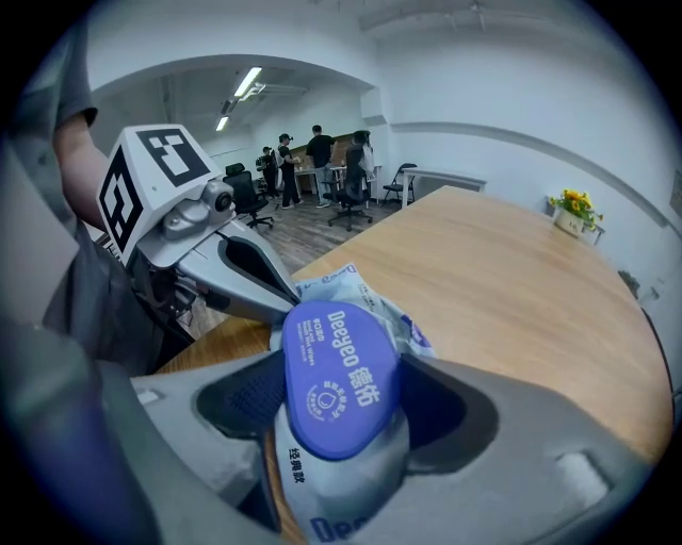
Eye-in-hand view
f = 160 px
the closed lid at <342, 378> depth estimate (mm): 81
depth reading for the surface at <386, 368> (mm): 83
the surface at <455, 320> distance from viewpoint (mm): 133
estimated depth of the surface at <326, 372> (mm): 84
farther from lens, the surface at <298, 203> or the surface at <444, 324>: surface at <298, 203>
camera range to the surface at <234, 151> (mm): 4032
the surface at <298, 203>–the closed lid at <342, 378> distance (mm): 4092
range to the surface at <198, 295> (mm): 103
